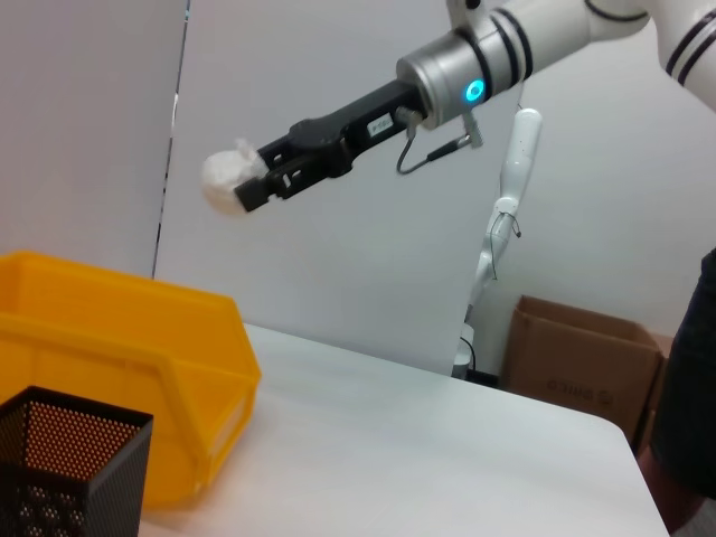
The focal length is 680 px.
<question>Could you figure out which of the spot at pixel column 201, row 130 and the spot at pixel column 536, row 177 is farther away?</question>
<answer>the spot at pixel column 536, row 177</answer>
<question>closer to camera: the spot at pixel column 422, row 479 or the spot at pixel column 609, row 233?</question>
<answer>the spot at pixel column 422, row 479</answer>
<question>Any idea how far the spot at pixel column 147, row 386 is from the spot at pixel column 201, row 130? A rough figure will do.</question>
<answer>0.5 metres</answer>
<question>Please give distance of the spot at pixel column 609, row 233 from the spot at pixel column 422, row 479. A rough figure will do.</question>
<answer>2.5 metres</answer>
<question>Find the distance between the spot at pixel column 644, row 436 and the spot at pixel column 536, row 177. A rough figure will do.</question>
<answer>1.1 metres</answer>
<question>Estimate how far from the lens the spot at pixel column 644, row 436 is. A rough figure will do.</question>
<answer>2.5 metres</answer>
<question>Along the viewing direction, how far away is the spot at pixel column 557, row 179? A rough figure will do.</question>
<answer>2.8 metres</answer>
